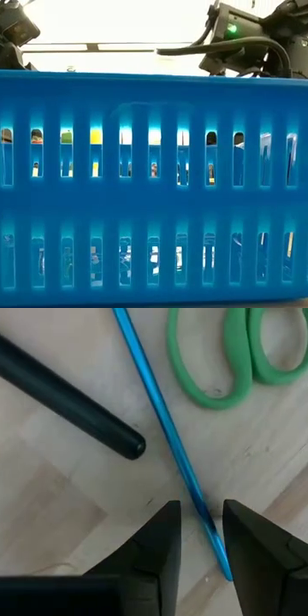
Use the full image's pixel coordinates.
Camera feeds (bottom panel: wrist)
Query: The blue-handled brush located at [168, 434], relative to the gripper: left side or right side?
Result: left
